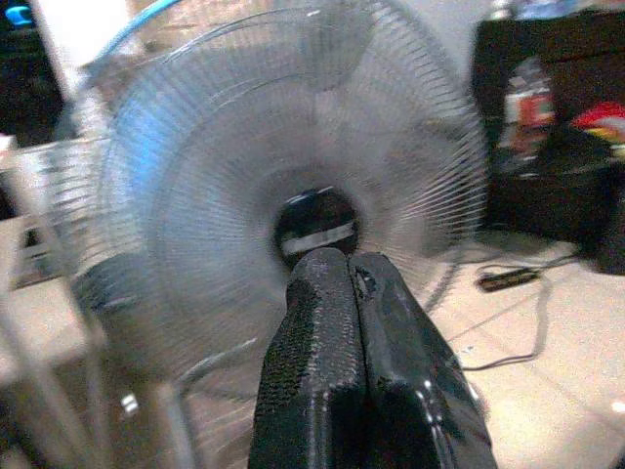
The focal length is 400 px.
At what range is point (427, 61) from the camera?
32.0 centimetres

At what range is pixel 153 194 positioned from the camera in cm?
28.2

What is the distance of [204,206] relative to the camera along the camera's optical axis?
0.292 m

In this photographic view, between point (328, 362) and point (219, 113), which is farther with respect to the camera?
point (219, 113)

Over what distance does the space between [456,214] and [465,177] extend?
35 millimetres

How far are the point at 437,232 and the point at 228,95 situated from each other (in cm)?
21.9

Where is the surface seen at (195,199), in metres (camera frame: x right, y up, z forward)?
(-0.087, 0.024, 0.290)

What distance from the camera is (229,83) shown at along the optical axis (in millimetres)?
278

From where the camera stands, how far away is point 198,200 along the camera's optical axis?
29.0cm

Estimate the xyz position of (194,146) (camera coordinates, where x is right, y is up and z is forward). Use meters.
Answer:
(-0.085, 0.062, 0.281)

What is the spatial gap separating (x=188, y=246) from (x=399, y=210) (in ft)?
0.600

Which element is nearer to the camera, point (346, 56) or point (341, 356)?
point (341, 356)

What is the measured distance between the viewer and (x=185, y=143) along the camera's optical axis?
0.914 ft

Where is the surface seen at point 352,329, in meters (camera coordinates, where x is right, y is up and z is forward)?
(0.006, -0.016, 0.066)

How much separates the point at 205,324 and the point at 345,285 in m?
0.264

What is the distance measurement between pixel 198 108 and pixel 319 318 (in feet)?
0.805

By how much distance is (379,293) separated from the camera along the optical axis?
2.72 inches

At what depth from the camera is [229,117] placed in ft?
0.927

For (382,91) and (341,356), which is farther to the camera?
(382,91)

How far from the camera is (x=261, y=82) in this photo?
28.3cm

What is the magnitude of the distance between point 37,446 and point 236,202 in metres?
0.896
